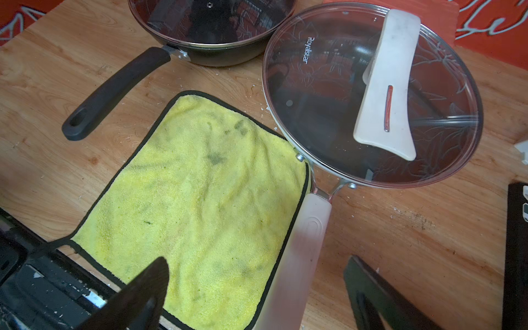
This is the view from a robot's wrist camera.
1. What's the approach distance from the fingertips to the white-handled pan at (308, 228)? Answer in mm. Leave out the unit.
73
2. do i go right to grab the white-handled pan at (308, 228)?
Yes.
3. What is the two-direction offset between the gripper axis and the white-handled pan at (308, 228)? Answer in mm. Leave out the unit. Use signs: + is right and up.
49, -50
